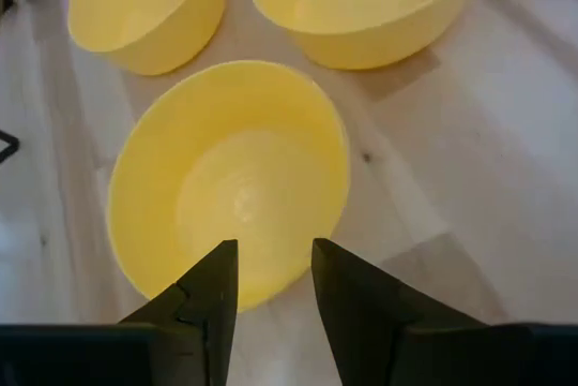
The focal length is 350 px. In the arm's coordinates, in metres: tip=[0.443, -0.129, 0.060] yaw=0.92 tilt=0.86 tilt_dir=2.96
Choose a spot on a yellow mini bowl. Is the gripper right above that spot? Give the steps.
Yellow mini bowl: at (354, 33)
Going straight down, the gripper lands at: (332, 284)
Gap right in the image ≈ 0.031 m
Gap up in the image ≈ 0.099 m
Image right, in the arm's axes = (cos(yaw), sin(yaw)) = (cos(0.92), sin(0.92)) = (0.606, 0.796)
Image up, in the arm's axes = (-sin(yaw), cos(yaw)) = (-0.796, 0.606)
Move = gap right * image right + gap up * image up = 0.031 * (0.606, 0.796) + 0.099 * (-0.796, 0.606) = (-0.060, 0.085) m
New position = tip + move = (0.443, -0.129) + (-0.060, 0.085) = (0.383, -0.044) m
Length of the move = sqrt((-0.060)^2 + 0.085^2) = 0.104 m
Lined up (within 0.02 m)? 0.104 >= 0.02, so no
